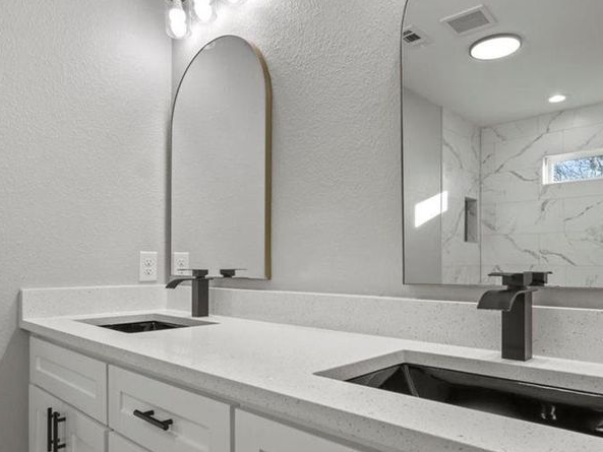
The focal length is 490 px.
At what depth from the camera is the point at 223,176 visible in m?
1.83

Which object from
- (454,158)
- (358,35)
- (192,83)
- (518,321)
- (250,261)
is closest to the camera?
(518,321)

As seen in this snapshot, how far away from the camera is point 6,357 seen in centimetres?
167

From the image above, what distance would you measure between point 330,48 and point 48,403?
142 centimetres

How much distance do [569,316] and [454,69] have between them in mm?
635

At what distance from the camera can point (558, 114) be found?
103 cm

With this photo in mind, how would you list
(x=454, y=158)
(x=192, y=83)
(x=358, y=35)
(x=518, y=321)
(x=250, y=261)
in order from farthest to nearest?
1. (x=192, y=83)
2. (x=250, y=261)
3. (x=358, y=35)
4. (x=454, y=158)
5. (x=518, y=321)

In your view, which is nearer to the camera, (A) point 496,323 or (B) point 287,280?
(A) point 496,323

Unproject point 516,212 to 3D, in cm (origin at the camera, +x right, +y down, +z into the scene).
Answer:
(48, -3, 109)

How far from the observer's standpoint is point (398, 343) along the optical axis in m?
1.15

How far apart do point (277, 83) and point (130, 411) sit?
1.12 metres

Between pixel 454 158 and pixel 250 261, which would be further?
pixel 250 261

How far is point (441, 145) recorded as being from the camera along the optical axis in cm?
121

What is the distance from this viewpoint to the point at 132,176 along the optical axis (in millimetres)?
2008

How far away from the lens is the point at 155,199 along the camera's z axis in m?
2.07

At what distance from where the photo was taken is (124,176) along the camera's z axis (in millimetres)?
1984

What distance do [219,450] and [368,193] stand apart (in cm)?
80

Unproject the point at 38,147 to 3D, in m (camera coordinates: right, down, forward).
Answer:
(-0.94, -0.28, 1.76)

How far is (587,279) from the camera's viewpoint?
98 cm

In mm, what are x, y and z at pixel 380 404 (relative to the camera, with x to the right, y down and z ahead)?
(110, 247, 662)

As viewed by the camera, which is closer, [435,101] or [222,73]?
[435,101]

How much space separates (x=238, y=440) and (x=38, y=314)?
47.5 inches

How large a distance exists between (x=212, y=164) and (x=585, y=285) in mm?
1339
